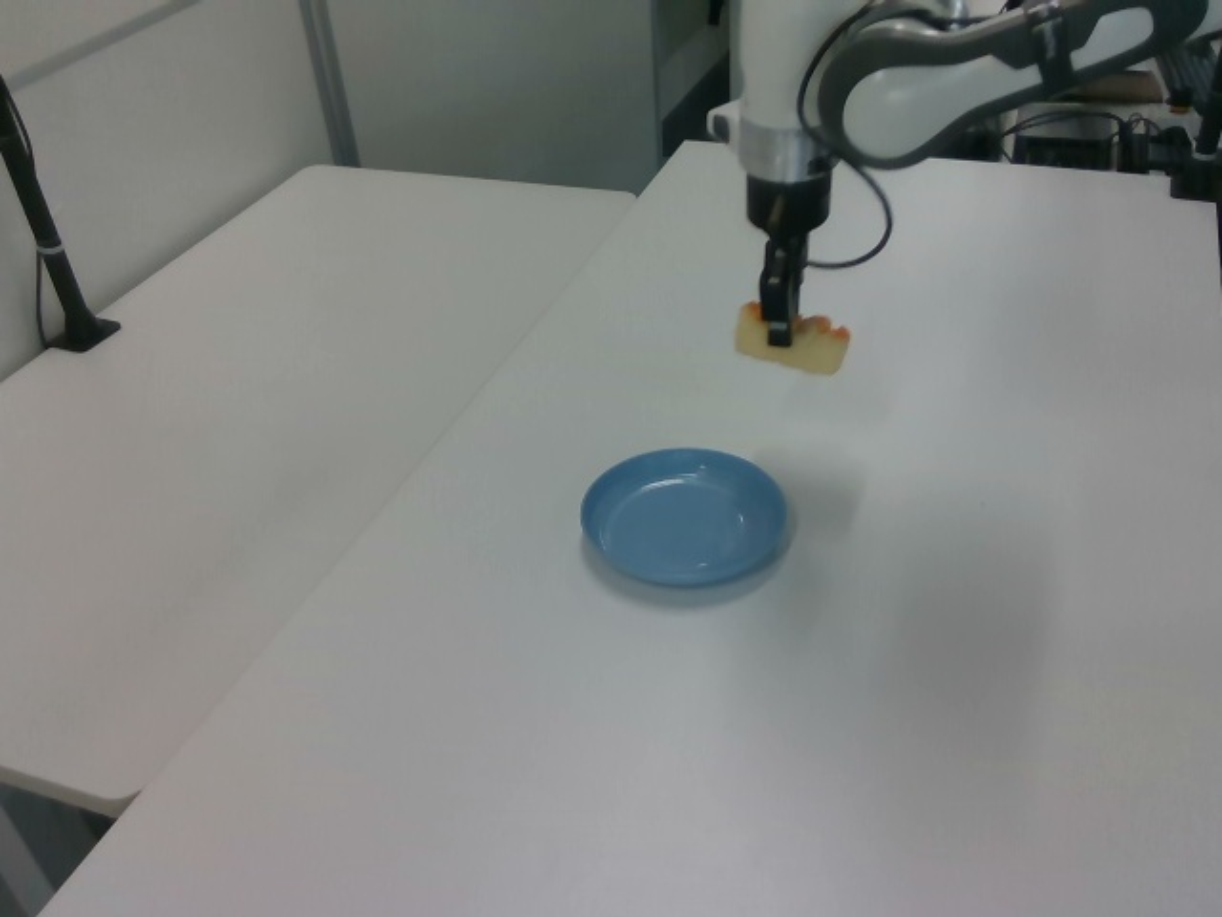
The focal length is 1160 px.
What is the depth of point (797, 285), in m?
1.060
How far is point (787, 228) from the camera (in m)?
1.013
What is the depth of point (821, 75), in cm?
91.9
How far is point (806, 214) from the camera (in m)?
1.006
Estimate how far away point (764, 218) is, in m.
1.016
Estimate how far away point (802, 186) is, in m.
0.997
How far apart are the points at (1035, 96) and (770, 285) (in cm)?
27.9
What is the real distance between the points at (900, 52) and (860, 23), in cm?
8.2
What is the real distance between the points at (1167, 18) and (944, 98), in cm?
14.8
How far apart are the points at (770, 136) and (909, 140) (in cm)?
14.9
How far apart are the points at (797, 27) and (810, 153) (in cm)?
10.7
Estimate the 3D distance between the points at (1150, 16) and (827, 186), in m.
0.296
